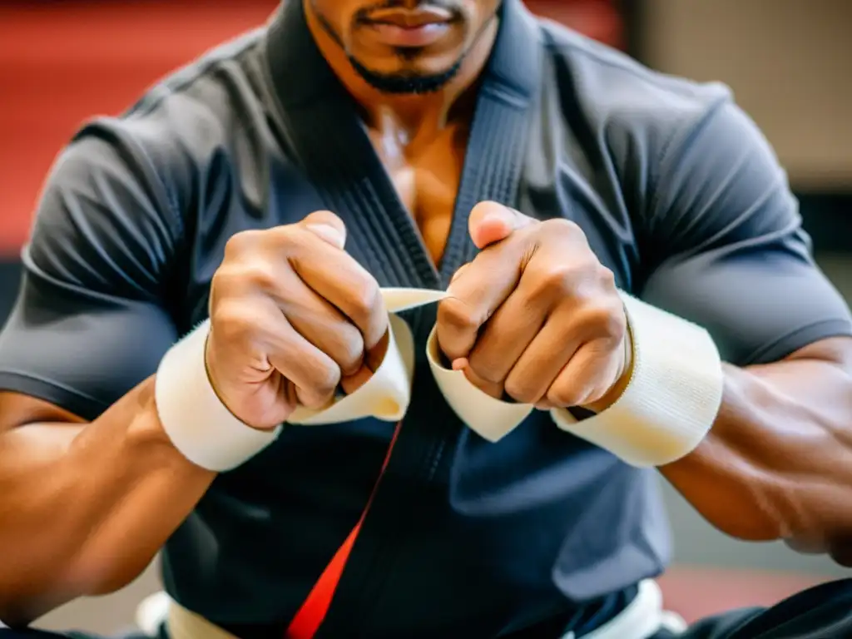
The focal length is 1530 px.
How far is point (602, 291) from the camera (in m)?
0.700
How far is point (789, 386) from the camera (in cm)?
78.8
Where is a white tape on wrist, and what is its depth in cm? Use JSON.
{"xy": [658, 393], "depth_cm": 74.4}
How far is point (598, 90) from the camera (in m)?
0.861
